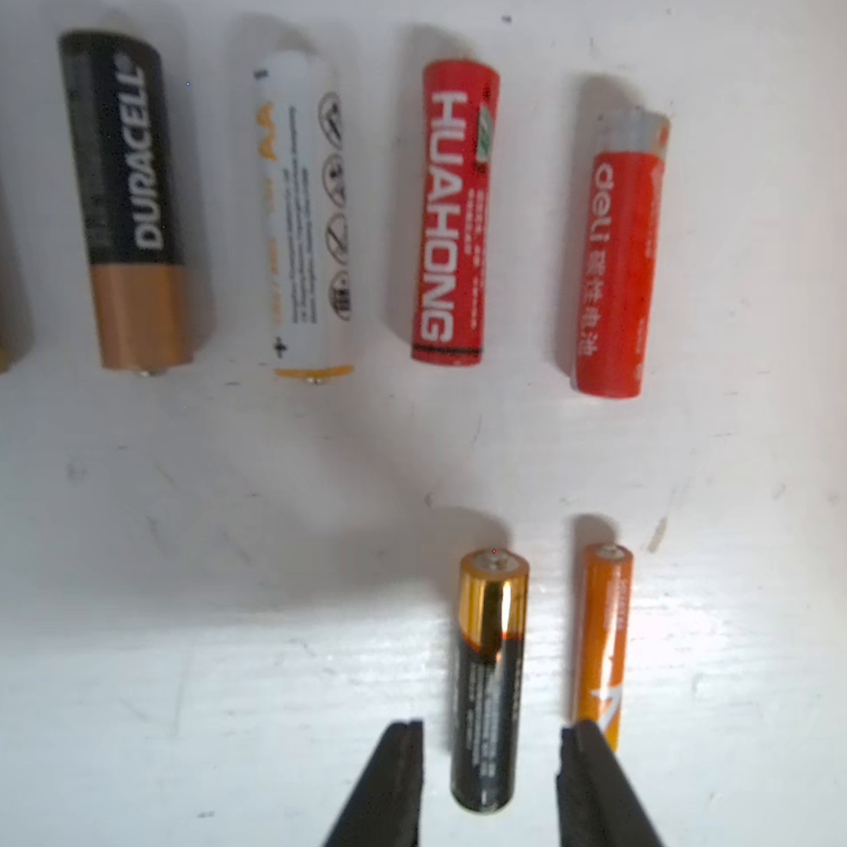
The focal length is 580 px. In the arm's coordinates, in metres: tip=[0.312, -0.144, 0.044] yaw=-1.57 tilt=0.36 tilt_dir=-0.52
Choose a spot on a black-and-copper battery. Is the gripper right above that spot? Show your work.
Black-and-copper battery: pixel (488, 678)
Going straight down, the gripper lands at: (480, 680)
Gap right in the image ≈ 0.002 m
Gap up in the image ≈ 0.000 m
Image right, in the arm's axes = (cos(yaw), sin(yaw)) = (cos(-1.57), sin(-1.57)) = (0.001, -1.000)
Image up, in the arm's axes = (-sin(yaw), cos(yaw)) = (1.000, 0.001)
Move = gap right × image right + gap up × image up = 0.002 × (0.001, -1.000) + 0.000 × (1.000, 0.001) = (0.000, -0.002) m
Goal = tip + move = (0.312, -0.144) + (0.000, -0.002) = (0.312, -0.146) m
Length of the move = √(0.000² + (-0.002)²) = 0.002 m
Lined up (within 0.02 m)? 0.002 < 0.02, so yes
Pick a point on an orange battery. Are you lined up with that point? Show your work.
Orange battery: pixel (604, 635)
Going straight down, the gripper lands at: (480, 680)
Gap right in the image ≈ 0.027 m
Gap up in the image ≈ 0.005 m
Image right, in the arm's axes = (cos(yaw), sin(yaw)) = (cos(-1.57), sin(-1.57)) = (0.001, -1.000)
Image up, in the arm's axes = (-sin(yaw), cos(yaw)) = (1.000, 0.001)
Move = gap right × image right + gap up × image up = 0.027 × (0.001, -1.000) + 0.005 × (1.000, 0.001) = (0.005, -0.027) m
Goal = tip + move = (0.312, -0.144) + (0.005, -0.027) = (0.317, -0.171) m
Length of the move = √(0.005² + (-0.027)²) = 0.027 m
Lined up (within 0.02 m)? 0.027 ≥ 0.02, so no
